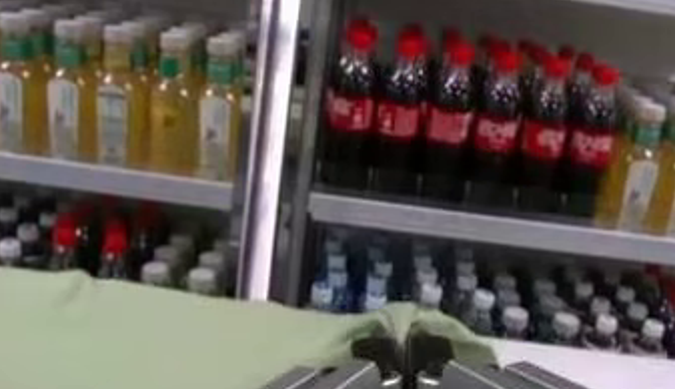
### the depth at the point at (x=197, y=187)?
About 37.5 inches

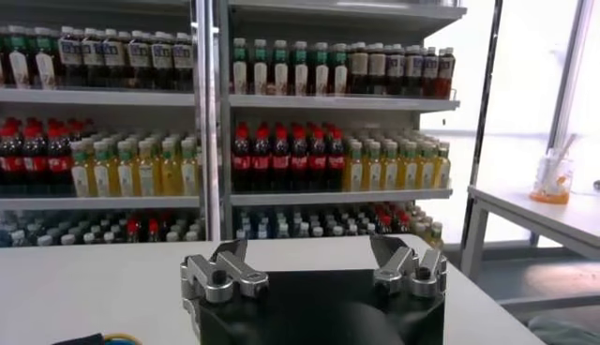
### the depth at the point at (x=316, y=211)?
About 55.6 inches

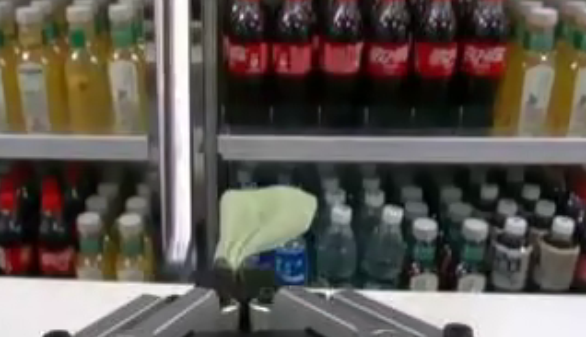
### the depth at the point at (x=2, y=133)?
About 36.6 inches

